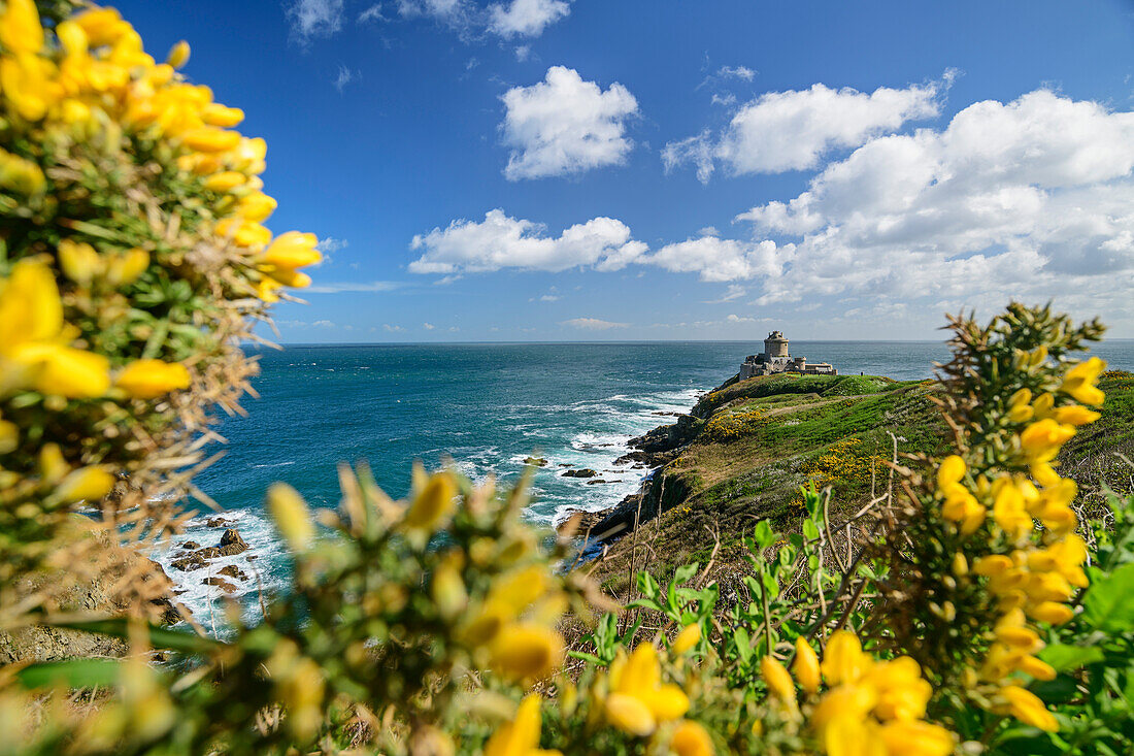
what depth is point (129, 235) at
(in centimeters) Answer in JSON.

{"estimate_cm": 12.4}

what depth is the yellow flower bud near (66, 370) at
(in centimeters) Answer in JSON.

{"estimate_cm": 11.9}

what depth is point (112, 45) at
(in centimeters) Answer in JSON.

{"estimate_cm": 12.8}

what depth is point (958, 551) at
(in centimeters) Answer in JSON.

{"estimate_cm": 13.6}

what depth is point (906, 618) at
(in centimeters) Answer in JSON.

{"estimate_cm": 13.7}

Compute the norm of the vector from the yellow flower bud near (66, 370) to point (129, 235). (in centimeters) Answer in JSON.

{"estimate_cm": 3.2}

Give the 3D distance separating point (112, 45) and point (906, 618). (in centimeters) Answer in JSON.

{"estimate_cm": 23.3}

